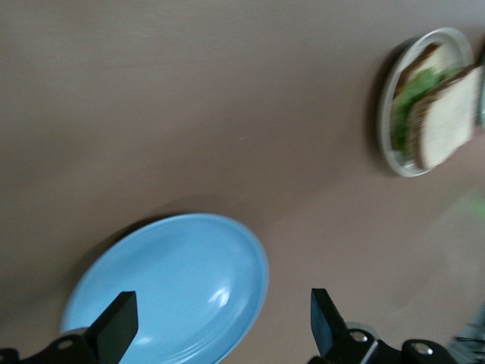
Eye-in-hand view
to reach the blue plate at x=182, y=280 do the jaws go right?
nope
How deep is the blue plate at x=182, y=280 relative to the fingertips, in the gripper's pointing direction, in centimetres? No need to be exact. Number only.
14
